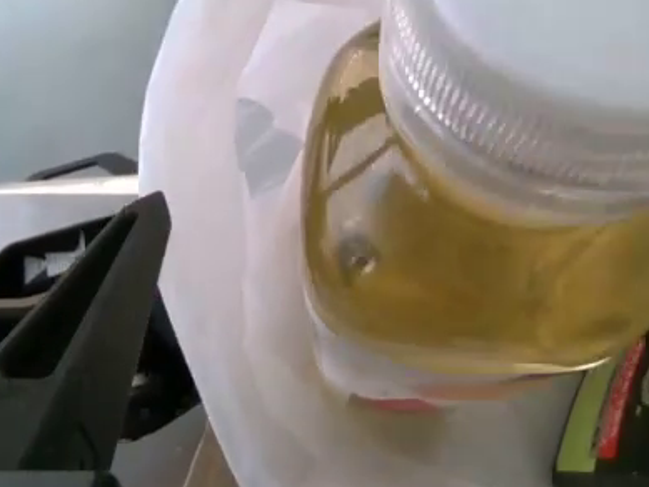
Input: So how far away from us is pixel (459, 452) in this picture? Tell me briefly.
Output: The depth of pixel (459, 452) is 18.5 centimetres.
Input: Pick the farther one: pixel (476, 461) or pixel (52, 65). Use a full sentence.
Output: Out of pixel (476, 461) and pixel (52, 65), the one further from the camera is pixel (52, 65).
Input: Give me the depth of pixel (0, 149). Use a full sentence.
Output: From the look of it, pixel (0, 149) is 104.5 centimetres from the camera.
